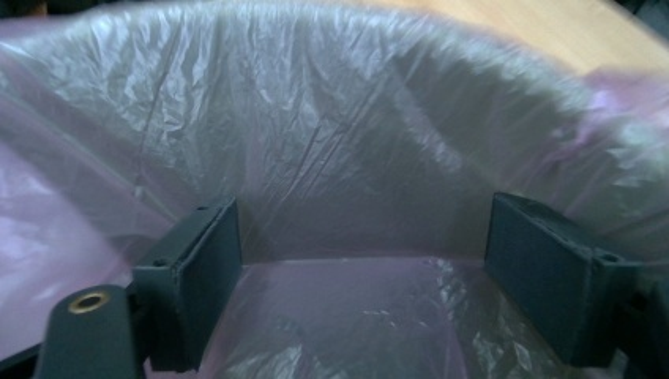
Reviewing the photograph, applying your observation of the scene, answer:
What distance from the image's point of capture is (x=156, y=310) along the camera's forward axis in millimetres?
64

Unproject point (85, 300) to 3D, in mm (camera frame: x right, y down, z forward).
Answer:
(-44, 20, 61)

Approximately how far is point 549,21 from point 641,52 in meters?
0.094

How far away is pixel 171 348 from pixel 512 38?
425 millimetres

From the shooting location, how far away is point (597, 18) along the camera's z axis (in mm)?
381

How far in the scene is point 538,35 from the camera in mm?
371

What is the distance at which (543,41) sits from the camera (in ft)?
1.200

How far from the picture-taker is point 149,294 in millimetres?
63

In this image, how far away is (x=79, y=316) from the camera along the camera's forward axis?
0.056 metres

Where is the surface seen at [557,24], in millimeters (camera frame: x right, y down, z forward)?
(249, -183, 378)

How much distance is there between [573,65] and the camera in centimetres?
34.9

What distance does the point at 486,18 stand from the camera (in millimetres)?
387
